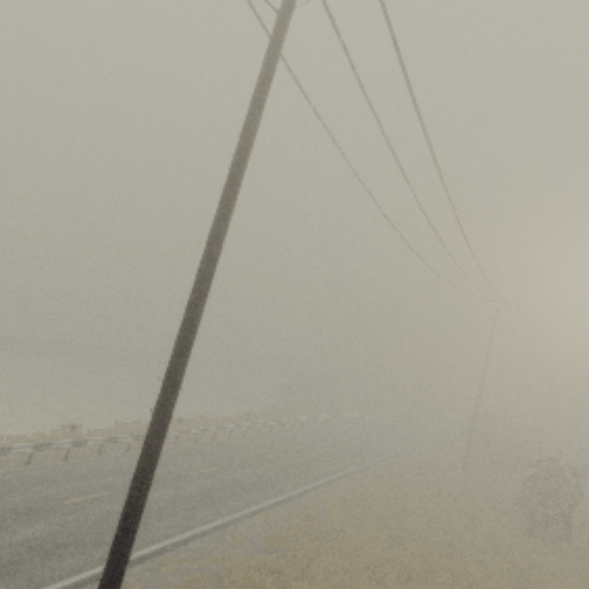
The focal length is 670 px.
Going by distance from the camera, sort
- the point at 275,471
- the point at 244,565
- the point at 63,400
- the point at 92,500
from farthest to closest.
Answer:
the point at 63,400
the point at 275,471
the point at 92,500
the point at 244,565

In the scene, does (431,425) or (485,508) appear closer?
(485,508)

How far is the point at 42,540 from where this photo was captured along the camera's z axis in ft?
63.8

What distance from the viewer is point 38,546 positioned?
19.0 metres

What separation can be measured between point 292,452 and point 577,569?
693 inches

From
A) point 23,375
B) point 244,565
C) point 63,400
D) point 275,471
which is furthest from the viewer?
point 23,375

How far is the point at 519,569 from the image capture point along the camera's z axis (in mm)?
25142

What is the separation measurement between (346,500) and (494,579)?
26.0 ft

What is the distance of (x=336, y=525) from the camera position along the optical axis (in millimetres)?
27037

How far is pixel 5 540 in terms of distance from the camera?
1893 cm

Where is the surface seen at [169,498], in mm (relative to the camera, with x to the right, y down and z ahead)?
(-3967, 6728, 25594)

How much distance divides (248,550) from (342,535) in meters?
4.66

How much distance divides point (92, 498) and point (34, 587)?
23.0ft

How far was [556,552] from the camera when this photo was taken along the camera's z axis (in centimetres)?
2840

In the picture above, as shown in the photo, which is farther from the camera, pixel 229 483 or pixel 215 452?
pixel 215 452

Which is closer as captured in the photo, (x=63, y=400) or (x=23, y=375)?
(x=63, y=400)
